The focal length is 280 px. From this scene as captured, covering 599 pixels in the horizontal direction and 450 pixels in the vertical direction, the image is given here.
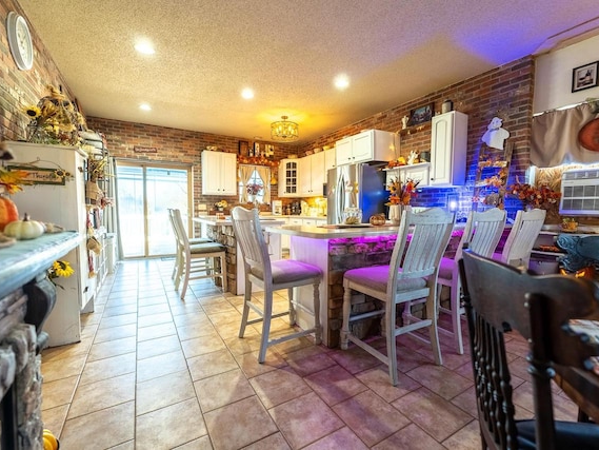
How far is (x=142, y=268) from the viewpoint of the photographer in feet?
16.2

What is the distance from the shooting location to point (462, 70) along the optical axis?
3231 millimetres

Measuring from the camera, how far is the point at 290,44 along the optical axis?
2.72 metres

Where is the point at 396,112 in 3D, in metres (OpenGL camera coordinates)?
(1.55, 1.80, -4.39)

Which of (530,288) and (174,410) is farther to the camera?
(174,410)

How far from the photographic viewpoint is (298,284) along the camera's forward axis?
6.63 ft

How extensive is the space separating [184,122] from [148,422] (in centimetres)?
501

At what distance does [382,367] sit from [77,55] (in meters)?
4.11

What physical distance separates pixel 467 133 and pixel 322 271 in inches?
111

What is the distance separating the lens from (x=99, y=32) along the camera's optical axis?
2.55m

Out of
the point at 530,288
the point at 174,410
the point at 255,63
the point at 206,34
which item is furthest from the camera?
the point at 255,63

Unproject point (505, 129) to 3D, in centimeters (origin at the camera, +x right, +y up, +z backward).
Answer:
(237, 110, -313)

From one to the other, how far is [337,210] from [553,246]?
2893 mm

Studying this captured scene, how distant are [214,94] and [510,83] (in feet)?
12.1

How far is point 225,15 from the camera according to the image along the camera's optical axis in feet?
7.61

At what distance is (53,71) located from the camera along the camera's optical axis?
3.07 metres

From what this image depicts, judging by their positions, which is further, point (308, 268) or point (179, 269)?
point (179, 269)

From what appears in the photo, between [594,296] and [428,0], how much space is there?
2.57 meters

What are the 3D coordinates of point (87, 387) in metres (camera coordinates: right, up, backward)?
(-1.28, -0.98, -1.70)

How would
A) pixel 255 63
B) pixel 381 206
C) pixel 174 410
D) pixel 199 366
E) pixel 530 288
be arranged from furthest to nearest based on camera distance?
pixel 381 206
pixel 255 63
pixel 199 366
pixel 174 410
pixel 530 288

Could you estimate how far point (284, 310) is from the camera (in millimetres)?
2929

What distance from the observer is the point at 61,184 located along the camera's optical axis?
81.9 inches
